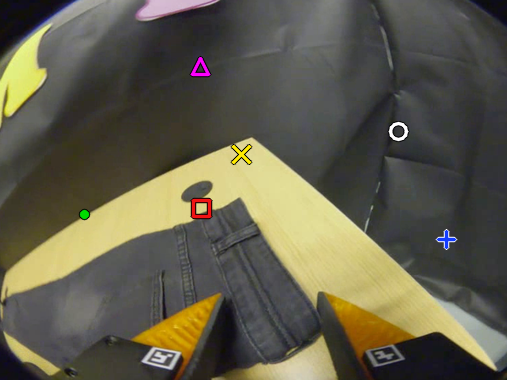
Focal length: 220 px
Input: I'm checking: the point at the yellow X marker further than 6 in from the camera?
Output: yes
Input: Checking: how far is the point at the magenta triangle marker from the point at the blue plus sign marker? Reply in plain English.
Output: Just about 34.3 in.
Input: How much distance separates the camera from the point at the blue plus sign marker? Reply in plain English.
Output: 19.7 in or so.
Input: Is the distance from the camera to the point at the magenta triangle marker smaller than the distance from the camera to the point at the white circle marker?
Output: yes
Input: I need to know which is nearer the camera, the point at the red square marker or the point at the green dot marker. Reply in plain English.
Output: That's the point at the red square marker.
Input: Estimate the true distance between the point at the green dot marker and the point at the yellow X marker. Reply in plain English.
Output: Around 16.1 in, point to point.
